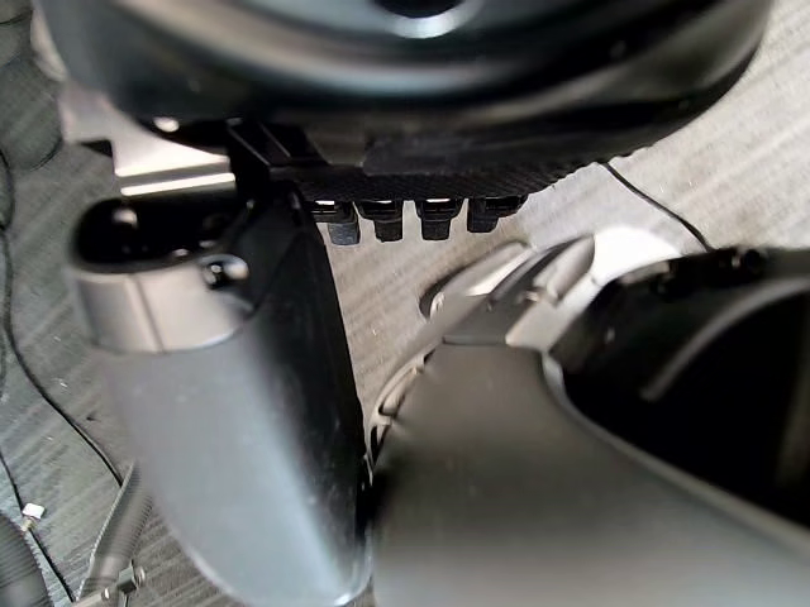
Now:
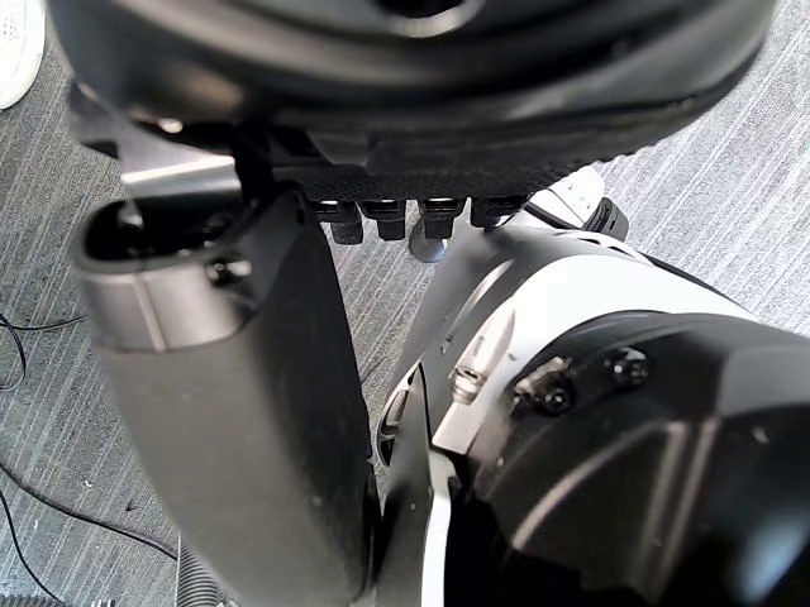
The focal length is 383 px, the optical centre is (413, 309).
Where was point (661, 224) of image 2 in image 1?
hidden
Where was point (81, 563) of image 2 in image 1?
[31, 445]
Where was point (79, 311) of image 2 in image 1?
hidden
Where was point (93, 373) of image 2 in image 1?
hidden
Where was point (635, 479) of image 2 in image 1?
out of view
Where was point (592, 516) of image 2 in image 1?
out of view
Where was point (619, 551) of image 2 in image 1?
out of view
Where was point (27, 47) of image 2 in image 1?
out of view
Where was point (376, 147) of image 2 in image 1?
on the gripper
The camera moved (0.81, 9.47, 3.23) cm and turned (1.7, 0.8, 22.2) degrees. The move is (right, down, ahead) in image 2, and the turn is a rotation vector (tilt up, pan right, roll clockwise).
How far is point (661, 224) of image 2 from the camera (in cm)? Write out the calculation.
Same point in image 1: hidden, so can't triangulate
Depth ≈ 56.9 cm
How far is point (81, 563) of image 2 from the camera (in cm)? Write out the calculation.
Same point in image 1: (31, 445)
Lens distortion: small
Corrected for the turn = (31, 445) rotated by (-1.7, -0.8, -22.2) degrees = (99, 600)
Disparity in y = 600 - 563 = 37 px
Pixels from centre = 600 - 309 = 291 px
Depth = (focal length * move down - pixels from centre * move ahead) / disparity = (383 * 9.47 - 291 * 3.23) / 37 = (3627.01 - 939.93) / 37 = 2687.08 / 37 = 72.6 cm
